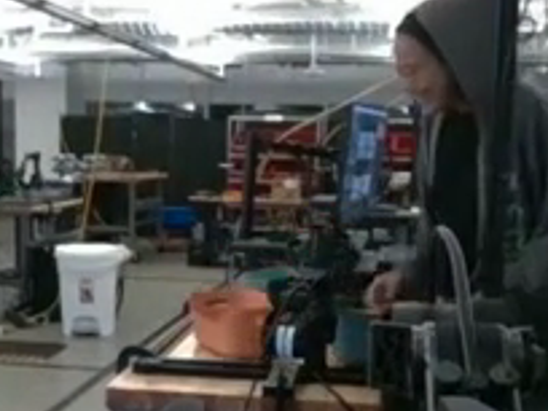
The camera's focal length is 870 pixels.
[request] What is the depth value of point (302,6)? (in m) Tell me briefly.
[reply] Around 5.44 m.
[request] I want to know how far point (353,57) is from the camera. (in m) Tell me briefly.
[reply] That's 5.55 m.
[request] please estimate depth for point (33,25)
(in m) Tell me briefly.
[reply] About 5.64 m from the camera.
